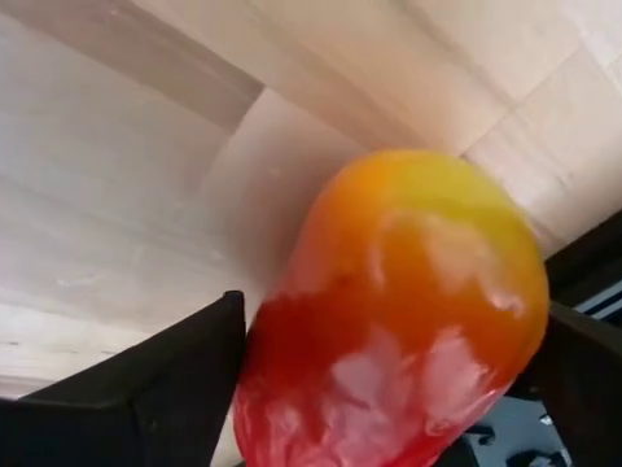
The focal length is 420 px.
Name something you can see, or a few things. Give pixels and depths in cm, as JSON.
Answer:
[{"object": "red-orange mango-like fruit", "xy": [391, 305], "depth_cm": 7.5}]

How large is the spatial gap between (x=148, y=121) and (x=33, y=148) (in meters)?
0.024

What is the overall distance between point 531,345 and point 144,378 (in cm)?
7.2

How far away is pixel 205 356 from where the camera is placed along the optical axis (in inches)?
3.20

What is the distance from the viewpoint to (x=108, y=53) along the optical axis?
0.258 feet

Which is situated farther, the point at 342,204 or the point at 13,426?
the point at 342,204

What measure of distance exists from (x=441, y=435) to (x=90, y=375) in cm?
6.8

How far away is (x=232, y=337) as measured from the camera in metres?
0.095

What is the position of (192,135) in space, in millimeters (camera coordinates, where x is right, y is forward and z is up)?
(-25, 93, 21)

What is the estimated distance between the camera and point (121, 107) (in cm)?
8.6

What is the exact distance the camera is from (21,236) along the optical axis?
0.348ft

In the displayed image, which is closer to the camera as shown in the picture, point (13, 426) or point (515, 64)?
point (13, 426)

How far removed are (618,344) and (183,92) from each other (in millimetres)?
95

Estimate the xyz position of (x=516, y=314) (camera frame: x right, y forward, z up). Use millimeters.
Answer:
(39, 77, -15)

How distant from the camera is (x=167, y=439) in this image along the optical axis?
0.070 metres

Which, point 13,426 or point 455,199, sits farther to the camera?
point 455,199

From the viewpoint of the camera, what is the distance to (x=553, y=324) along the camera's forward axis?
85 mm

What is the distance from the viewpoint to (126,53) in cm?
7.9
